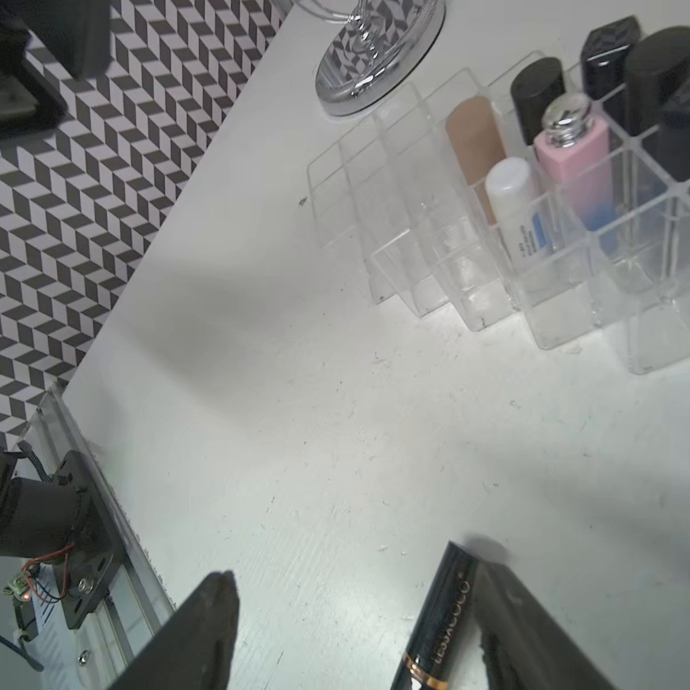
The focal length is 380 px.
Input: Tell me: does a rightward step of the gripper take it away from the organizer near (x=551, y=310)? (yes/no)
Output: No.
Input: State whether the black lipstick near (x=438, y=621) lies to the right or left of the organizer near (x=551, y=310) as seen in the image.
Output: left
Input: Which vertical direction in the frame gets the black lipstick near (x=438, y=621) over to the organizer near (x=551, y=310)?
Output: up
